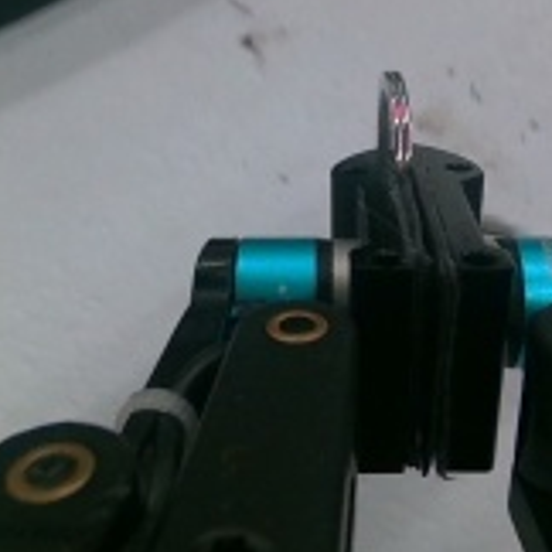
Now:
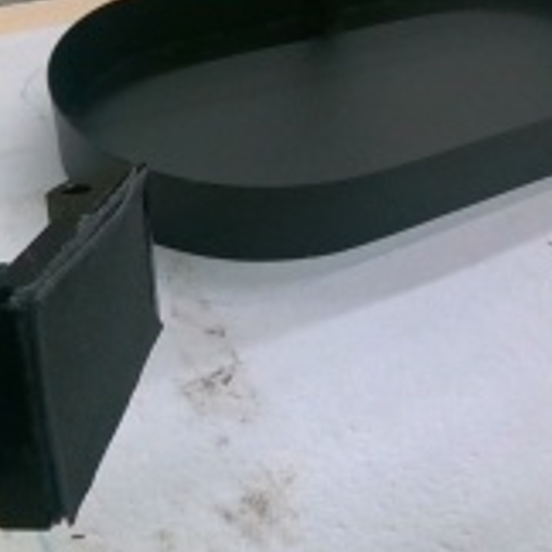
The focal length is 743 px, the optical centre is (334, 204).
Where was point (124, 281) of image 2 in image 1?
on the gripper
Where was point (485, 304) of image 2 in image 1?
[135, 98]
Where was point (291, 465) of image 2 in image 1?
out of view
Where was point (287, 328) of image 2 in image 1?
out of view
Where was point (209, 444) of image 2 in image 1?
out of view
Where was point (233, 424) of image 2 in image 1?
out of view
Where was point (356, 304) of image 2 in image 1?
out of view
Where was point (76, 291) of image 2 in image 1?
on the gripper
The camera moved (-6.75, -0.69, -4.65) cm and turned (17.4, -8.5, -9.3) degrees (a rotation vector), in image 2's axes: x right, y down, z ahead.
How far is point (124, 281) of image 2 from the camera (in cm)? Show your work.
Same point in image 1: it moves with the camera, so can't triangulate
Depth by eye ≈ 9.4 cm
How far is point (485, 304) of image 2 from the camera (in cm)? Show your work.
Same point in image 1: (135, 98)
Lens distortion: small
Without the rotation = (135, 98) rotated by (-17.4, 8.5, 9.3) degrees = (251, 303)
Parallax in x = 251 - 485 = -234 px
Pixels from centre = 251 - 334 = -83 px
Depth = (focal length * move right - pixels from centre * move ahead) / parallax = (743 * (-6.75) - (-83) * (-4.65)) / (-234) = (-5015.25 - 385.95) / (-234) = -5401.2 / (-234) = 23.1 cm
